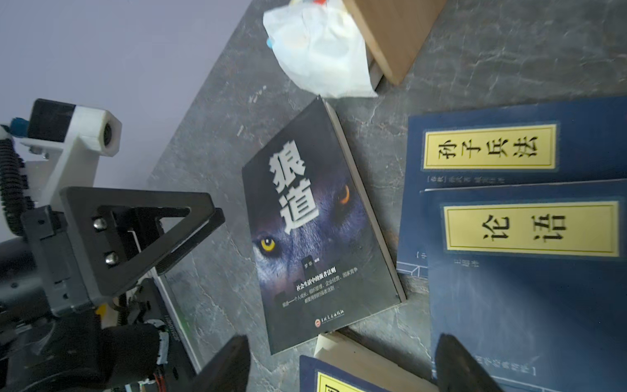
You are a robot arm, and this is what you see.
From the look of it, the spot at (456, 299) is 0.191 m from the camera.
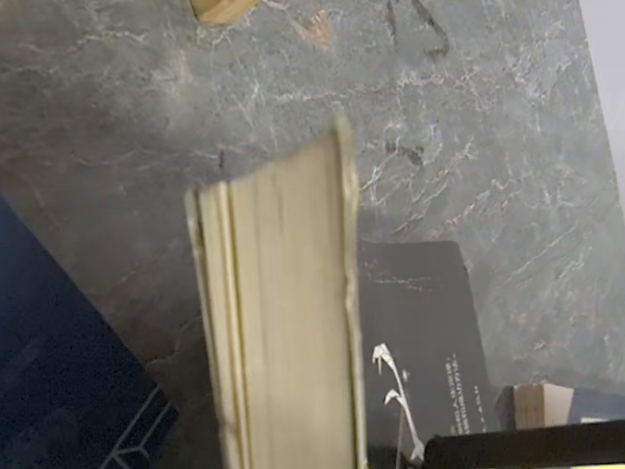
From the look of it, the spot at (310, 27) is 0.247 m from the camera.
